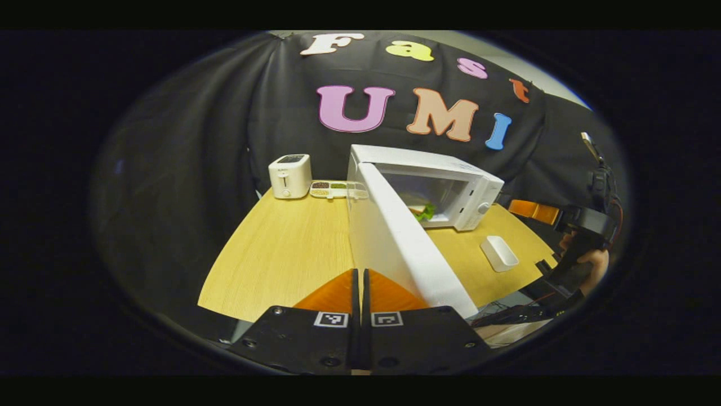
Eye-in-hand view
Q: Which is the closer of the two, pixel <469, 172> or the small white toaster @ <289, 176>?
A: Pixel <469, 172>
Q: What's the distance from my viewpoint to the light wooden table @ <281, 254>? No need to be exact.
A: 37 centimetres
Q: distance from camera to the small white rectangular dish @ <499, 253>? No need to be exact.
A: 36 centimetres
Q: Determine whether pixel <422, 236> or pixel <313, 305> is closer to the camera.
A: Pixel <313, 305>
Q: Depth reading at pixel <277, 143>? No need to be exact.
A: 69 centimetres
